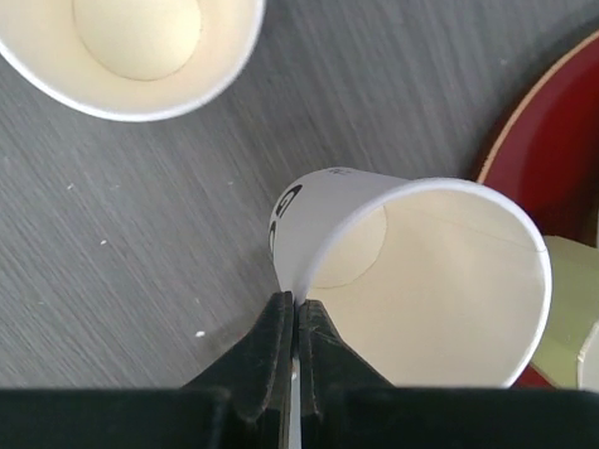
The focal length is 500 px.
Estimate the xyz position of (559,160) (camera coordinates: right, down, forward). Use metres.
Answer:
(0.176, -0.043, 0.334)

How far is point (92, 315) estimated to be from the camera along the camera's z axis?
0.941ft

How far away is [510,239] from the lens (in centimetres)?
16.4

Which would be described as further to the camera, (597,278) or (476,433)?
(597,278)

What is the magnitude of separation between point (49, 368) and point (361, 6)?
0.276 metres

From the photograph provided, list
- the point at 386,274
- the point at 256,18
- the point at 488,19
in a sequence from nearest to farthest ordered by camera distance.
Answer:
the point at 256,18, the point at 386,274, the point at 488,19

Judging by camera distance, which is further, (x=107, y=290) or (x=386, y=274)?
(x=107, y=290)

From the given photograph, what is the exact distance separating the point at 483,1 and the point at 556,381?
0.725 ft

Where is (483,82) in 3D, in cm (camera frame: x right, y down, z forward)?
(11.5, -8.8, 31.0)

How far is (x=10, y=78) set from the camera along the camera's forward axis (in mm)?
247

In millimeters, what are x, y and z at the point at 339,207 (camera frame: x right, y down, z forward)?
(12, -5, 152)

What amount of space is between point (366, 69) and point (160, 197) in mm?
138

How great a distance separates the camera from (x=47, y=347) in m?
0.285

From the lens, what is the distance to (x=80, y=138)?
26.1 cm

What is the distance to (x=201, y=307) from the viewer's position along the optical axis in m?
0.302

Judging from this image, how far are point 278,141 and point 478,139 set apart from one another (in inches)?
5.18

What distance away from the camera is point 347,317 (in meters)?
0.228

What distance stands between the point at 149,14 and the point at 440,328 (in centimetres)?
20.3

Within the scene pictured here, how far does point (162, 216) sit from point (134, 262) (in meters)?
0.032

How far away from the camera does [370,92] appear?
0.294m

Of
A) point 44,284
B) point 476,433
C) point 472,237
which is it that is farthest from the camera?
point 44,284

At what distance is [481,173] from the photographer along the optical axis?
0.297 meters

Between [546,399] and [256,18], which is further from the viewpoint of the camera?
[256,18]
